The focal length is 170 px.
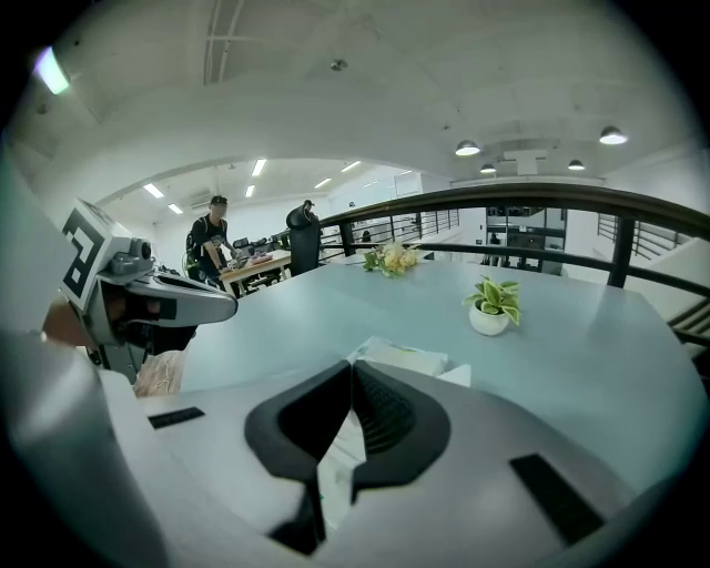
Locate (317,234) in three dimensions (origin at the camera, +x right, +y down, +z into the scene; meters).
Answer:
(-0.265, -0.334, 1.123)

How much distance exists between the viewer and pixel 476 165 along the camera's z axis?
4430 mm

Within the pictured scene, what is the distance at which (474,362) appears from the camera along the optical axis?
0.592ft

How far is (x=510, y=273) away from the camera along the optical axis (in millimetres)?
384

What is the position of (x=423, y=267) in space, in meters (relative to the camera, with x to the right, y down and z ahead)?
(0.230, -0.050, 0.549)

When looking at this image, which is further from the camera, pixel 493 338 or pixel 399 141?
pixel 399 141

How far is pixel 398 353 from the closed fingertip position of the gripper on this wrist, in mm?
102

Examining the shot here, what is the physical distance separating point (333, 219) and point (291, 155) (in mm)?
1925

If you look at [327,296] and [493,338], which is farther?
[327,296]

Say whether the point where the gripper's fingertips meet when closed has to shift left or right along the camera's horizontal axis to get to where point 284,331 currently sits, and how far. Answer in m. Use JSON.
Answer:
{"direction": "left", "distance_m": 0.147}

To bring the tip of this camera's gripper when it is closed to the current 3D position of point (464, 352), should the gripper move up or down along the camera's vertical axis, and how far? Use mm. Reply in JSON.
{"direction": "down", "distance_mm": 44}

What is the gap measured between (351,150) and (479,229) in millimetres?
5787

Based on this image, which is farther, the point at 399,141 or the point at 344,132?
the point at 399,141

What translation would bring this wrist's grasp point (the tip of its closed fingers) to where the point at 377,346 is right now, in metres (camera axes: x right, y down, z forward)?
(0.034, 0.027, 0.093)

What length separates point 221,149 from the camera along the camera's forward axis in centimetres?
144.4

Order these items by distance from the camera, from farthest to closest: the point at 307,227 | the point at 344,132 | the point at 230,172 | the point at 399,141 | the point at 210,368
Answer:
the point at 230,172, the point at 399,141, the point at 344,132, the point at 307,227, the point at 210,368

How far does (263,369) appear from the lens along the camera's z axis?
0.23 metres

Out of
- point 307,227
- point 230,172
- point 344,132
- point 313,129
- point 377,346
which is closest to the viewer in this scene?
point 377,346

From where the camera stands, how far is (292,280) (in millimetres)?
690

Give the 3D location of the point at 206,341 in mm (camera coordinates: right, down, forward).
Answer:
(-381, 150, 331)

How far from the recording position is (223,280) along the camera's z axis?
125.2cm

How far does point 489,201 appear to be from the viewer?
0.45 m

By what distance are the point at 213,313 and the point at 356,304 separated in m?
0.29

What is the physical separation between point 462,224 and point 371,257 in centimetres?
718.6

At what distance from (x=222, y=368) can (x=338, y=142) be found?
3.36 metres

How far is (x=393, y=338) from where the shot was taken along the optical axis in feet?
0.85

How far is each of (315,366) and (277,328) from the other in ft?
0.54
